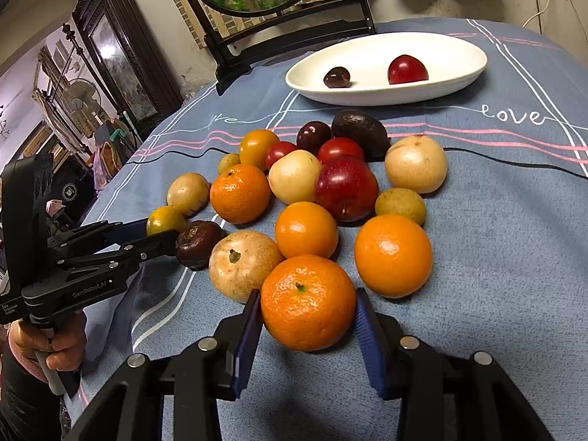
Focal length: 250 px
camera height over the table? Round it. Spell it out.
Five inches
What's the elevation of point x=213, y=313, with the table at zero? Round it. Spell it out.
Zero inches
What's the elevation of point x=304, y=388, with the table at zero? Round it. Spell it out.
Zero inches
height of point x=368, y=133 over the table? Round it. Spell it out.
One inch
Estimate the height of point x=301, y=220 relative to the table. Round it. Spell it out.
One inch
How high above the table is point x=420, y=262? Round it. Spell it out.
One inch
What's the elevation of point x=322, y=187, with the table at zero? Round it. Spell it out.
One inch
